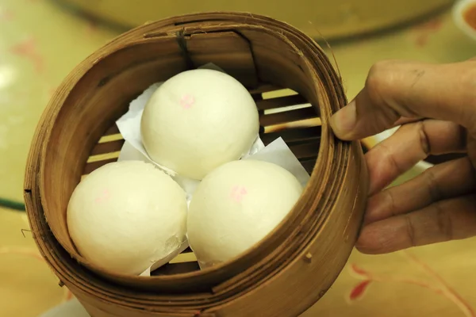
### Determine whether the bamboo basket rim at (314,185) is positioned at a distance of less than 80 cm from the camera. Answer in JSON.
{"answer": true}

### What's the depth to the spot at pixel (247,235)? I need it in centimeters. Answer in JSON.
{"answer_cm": 33.1}

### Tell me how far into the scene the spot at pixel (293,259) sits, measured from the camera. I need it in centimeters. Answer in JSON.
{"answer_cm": 31.4}

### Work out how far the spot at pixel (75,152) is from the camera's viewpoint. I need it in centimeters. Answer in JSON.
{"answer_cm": 39.7}

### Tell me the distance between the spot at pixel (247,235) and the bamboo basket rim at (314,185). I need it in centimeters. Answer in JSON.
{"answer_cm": 4.0}

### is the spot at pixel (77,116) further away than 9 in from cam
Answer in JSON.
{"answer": true}

